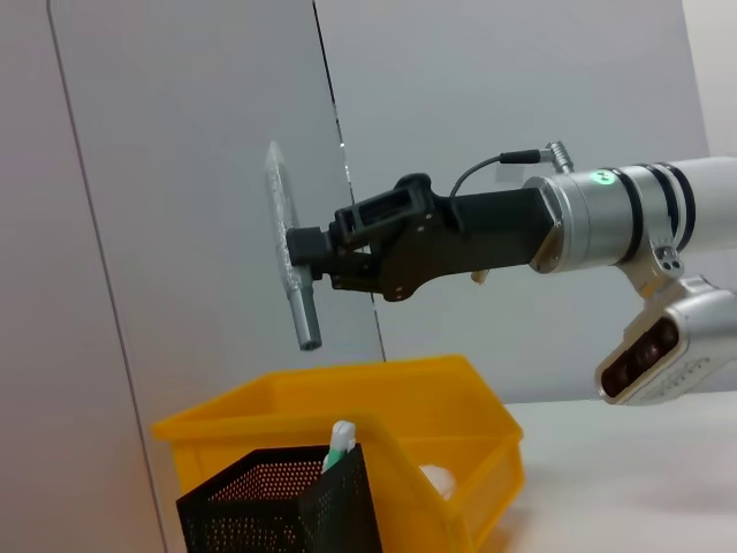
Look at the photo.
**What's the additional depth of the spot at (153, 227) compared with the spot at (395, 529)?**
17.3 cm

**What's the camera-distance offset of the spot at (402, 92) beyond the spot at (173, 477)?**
28.8 cm

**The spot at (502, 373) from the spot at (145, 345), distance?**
44.5 cm

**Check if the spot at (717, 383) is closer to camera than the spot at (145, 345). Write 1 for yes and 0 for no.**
0

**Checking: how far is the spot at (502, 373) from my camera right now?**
83.9 cm

